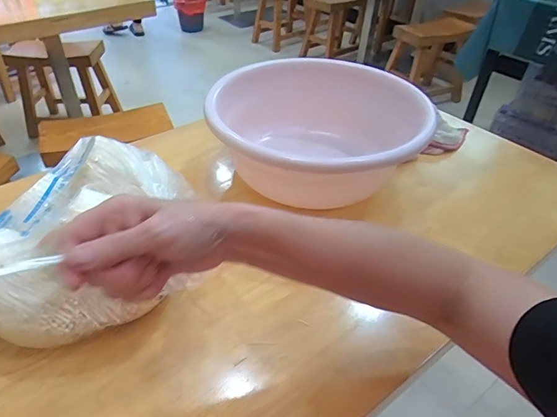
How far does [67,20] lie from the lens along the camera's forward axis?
1403 millimetres

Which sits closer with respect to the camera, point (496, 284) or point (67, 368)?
point (496, 284)

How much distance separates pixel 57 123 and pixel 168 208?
4.166ft

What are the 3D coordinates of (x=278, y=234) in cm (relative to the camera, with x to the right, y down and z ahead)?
(-0.1, 2.1, 32.0)

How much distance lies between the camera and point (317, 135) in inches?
29.49

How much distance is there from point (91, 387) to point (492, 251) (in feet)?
1.773

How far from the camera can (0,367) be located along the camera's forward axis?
40.0 cm

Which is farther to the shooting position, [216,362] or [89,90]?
[89,90]

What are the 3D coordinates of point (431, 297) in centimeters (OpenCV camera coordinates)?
(12.5, 7.3, 34.0)

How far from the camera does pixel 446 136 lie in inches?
29.07

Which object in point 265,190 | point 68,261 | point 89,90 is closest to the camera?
point 68,261

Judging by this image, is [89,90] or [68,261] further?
[89,90]

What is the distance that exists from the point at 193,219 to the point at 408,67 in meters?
2.307

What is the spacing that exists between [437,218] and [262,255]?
1.288 ft

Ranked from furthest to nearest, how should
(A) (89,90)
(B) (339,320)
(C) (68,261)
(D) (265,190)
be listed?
1. (A) (89,90)
2. (D) (265,190)
3. (B) (339,320)
4. (C) (68,261)

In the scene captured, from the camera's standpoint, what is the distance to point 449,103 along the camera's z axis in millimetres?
2129

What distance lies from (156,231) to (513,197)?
0.607m

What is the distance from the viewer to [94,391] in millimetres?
389

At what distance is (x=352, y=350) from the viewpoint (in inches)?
17.75

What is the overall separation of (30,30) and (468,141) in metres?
1.531

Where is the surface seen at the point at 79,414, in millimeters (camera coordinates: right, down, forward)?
(-192, 200, 373)

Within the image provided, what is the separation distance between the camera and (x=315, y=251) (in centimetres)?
32.9

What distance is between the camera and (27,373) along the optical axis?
1.303ft
